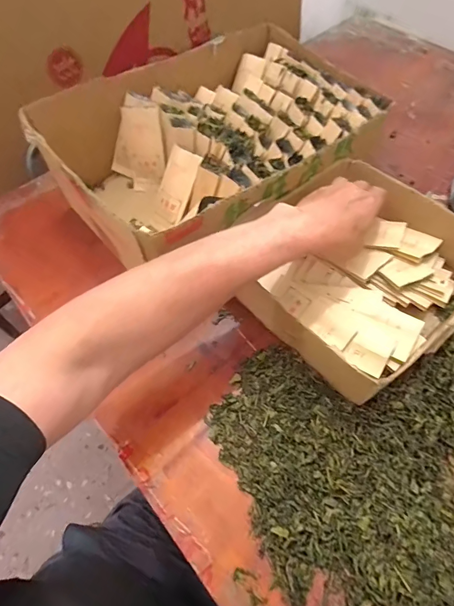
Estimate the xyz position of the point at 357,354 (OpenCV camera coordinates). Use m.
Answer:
(0.134, 0.053, 0.388)

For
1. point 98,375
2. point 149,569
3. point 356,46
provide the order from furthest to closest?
1. point 356,46
2. point 149,569
3. point 98,375

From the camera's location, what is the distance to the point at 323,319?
0.408 meters

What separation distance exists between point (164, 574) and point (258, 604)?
8.72 inches

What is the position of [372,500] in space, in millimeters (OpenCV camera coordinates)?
(129, 174, 337)

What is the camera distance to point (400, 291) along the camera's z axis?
42.6 cm

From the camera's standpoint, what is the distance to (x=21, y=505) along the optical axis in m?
1.064

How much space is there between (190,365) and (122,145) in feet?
1.042

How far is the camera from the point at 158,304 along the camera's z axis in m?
0.282

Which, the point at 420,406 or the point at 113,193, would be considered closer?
the point at 420,406

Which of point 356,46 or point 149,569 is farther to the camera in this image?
point 356,46

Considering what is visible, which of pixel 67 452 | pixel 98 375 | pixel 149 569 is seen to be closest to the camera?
pixel 98 375

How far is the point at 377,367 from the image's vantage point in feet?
1.240

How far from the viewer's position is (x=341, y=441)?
37.3cm

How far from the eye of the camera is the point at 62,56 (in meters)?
0.539

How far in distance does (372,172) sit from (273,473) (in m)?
0.366

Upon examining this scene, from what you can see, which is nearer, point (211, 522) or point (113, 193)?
point (211, 522)

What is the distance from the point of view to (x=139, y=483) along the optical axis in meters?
0.367

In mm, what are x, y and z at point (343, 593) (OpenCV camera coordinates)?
(96, 240, 318)

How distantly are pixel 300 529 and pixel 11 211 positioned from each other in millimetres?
549

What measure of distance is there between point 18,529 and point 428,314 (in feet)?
3.812

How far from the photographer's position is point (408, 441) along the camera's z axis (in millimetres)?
358

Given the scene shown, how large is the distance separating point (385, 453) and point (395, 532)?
6.3 cm
